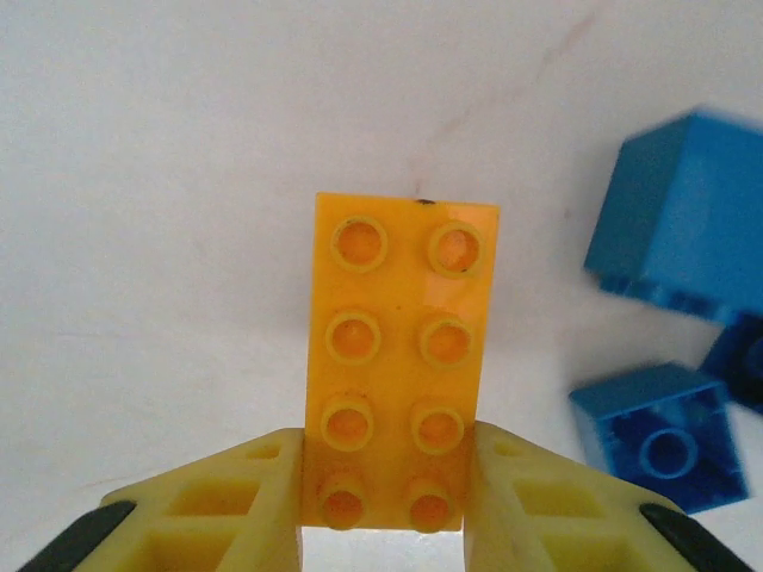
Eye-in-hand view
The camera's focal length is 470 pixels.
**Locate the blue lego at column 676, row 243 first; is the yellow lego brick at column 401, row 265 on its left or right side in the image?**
left

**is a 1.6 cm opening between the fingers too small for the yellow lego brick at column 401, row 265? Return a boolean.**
true

